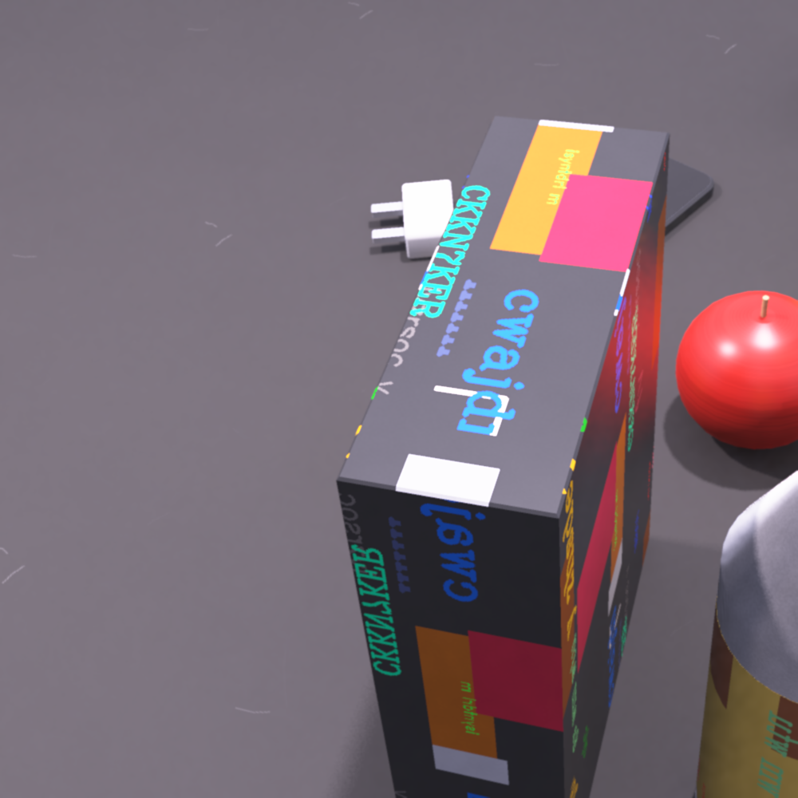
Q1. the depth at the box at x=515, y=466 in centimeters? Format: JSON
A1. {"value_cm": 36.7}

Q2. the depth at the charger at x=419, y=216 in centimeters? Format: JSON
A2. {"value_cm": 75.0}

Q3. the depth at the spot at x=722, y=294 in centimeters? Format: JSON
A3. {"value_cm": 71.3}

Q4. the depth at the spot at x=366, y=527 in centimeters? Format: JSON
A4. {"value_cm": 38.1}

